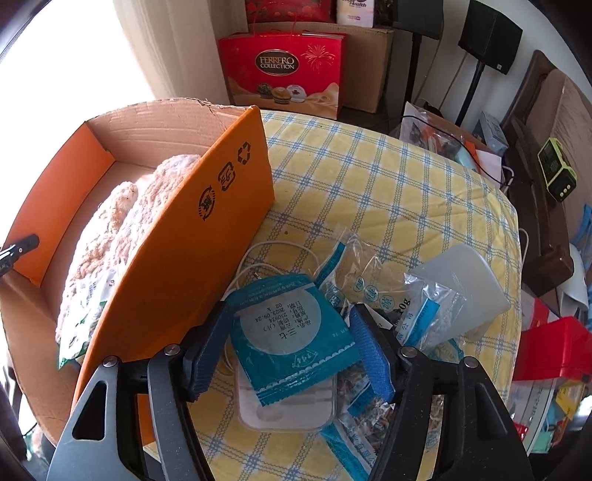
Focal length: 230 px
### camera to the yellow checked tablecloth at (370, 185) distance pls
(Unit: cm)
Roughly 21cm.

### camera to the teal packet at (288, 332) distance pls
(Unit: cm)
It's roughly 12cm from the lens.

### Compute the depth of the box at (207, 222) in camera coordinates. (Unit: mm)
The depth is 113mm.

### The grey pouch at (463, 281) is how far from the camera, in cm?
Depth: 10cm.

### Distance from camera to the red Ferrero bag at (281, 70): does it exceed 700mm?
Nope

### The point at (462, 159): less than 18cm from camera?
Nope

